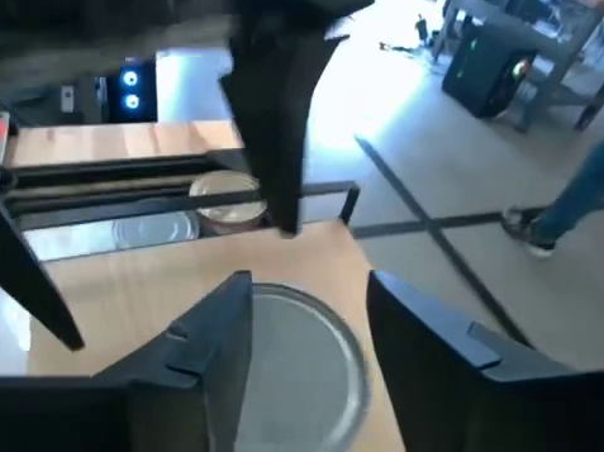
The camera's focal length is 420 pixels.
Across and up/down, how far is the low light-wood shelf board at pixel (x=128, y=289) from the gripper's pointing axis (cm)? 9.6 to the left, 5.9 down
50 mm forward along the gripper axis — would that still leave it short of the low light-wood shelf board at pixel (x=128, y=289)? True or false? true
